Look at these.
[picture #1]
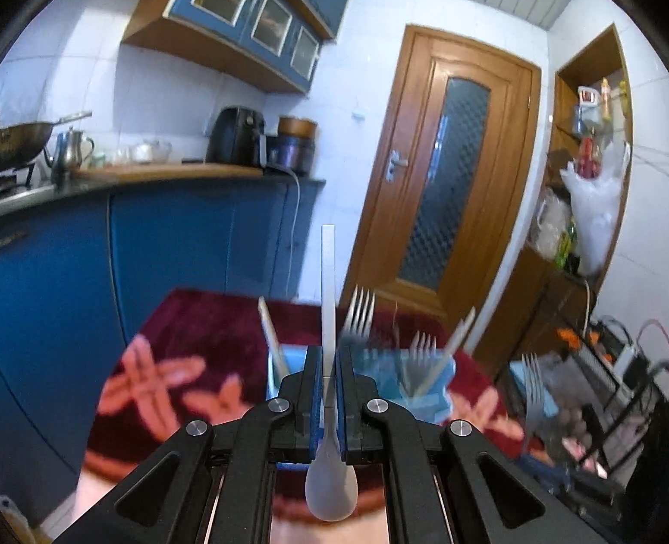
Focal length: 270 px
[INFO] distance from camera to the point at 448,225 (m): 1.39
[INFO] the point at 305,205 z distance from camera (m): 1.45
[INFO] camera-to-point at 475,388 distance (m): 0.38
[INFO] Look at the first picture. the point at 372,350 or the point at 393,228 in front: point at 372,350
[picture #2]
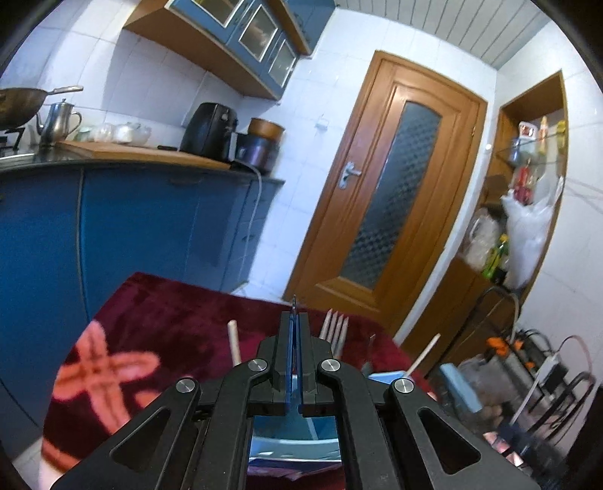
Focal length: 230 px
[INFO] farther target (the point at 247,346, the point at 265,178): point at 265,178
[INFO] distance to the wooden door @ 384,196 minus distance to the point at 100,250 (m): 0.90
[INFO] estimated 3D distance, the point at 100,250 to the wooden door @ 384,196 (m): 1.43
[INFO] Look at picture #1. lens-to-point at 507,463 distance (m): 0.04
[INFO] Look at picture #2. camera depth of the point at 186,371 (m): 0.25
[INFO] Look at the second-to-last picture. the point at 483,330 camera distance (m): 1.37
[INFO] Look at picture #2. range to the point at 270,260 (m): 1.64
